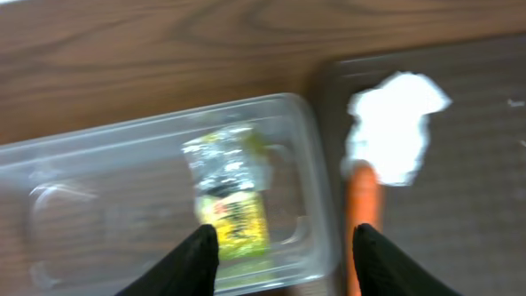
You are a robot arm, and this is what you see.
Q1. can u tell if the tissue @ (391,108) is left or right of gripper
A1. right

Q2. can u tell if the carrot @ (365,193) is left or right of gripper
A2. right

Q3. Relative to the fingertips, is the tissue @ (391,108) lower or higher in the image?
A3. higher

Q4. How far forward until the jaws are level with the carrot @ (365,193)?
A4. approx. 141 mm

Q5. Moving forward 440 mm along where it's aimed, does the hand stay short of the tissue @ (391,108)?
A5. no

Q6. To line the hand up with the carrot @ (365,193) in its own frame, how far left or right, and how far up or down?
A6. right by 73 mm and down by 89 mm

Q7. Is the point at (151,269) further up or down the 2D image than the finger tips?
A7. down

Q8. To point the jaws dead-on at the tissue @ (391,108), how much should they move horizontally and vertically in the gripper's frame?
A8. right by 104 mm and down by 28 mm

